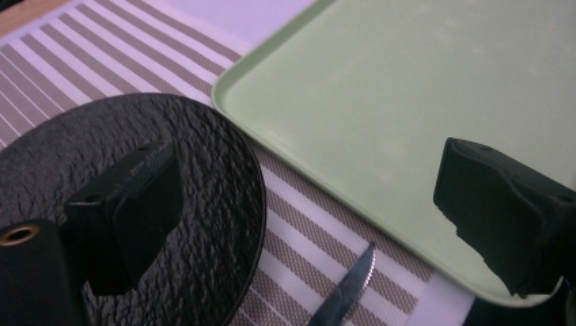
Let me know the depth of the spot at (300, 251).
Approximately 18.8 centimetres
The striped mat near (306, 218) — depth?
Approximately 20.0 centimetres
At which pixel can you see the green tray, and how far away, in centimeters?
(353, 102), 24.5 centimetres
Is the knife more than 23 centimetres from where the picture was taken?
No
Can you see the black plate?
Yes
